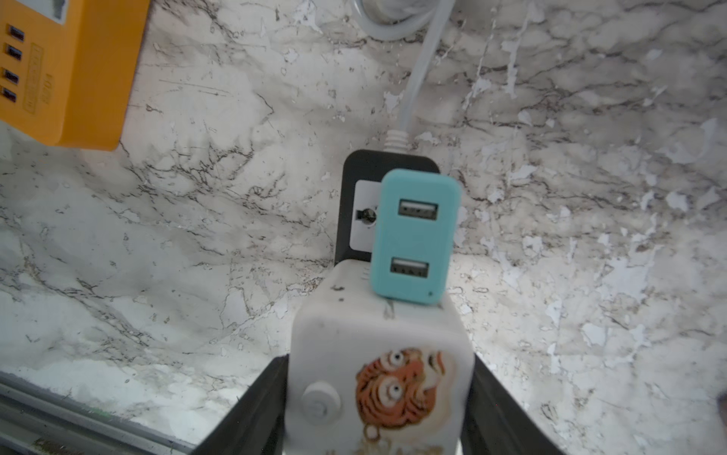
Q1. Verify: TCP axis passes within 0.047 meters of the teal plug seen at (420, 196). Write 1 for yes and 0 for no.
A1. 0

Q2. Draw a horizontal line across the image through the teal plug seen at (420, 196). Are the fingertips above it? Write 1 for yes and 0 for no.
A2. 0

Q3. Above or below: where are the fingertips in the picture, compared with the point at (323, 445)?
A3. above

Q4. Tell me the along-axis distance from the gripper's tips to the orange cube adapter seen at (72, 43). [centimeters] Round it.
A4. 9 centimeters

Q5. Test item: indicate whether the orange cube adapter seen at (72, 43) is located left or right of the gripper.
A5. left

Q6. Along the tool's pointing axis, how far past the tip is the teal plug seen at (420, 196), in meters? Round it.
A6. 0.01 meters

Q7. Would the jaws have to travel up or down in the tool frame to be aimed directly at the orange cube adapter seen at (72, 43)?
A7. up

